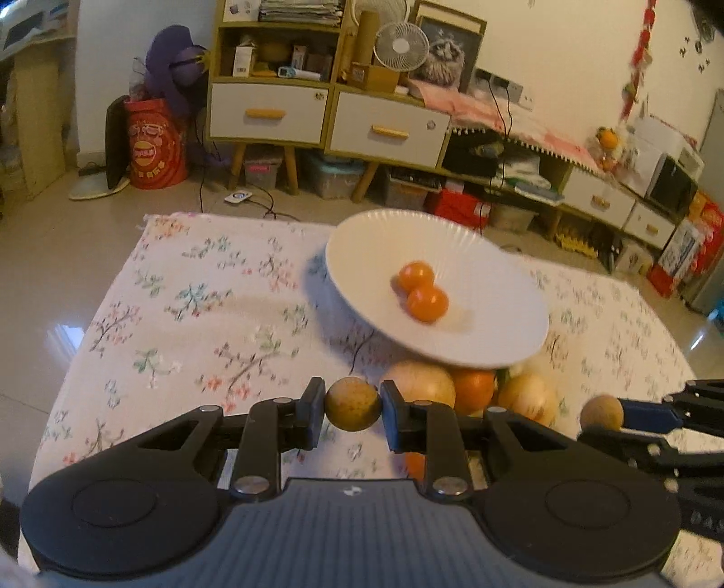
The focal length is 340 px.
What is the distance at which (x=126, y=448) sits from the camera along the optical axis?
6.3 centimetres

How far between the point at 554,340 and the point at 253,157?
1.048 m

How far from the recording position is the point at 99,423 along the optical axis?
16.1cm

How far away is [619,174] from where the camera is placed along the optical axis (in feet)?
3.778

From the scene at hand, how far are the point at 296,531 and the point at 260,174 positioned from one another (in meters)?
1.172

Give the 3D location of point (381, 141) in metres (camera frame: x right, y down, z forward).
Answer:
(0.093, -0.531, 0.969)

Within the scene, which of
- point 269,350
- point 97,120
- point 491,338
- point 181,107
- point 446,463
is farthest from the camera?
point 97,120

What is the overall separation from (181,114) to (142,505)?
122.3 centimetres

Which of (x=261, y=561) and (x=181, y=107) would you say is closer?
(x=261, y=561)

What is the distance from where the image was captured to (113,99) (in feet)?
3.073

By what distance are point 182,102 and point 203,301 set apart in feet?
3.314

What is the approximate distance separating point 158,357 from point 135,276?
0.101 metres

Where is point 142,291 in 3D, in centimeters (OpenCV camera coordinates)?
(-17.8, -1.5, 24.8)

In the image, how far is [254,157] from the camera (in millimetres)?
1019

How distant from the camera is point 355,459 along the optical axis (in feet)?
0.629

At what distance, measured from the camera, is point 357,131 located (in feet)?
3.091

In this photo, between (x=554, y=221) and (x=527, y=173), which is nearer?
(x=527, y=173)

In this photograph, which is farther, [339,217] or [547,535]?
[339,217]

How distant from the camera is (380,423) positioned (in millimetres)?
214

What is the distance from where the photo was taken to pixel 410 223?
349 mm

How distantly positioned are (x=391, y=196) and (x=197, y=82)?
79.0cm

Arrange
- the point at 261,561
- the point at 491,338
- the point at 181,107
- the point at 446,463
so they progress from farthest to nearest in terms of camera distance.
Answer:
the point at 181,107
the point at 491,338
the point at 446,463
the point at 261,561

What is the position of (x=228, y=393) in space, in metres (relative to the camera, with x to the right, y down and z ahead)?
(-0.080, 0.054, 0.205)
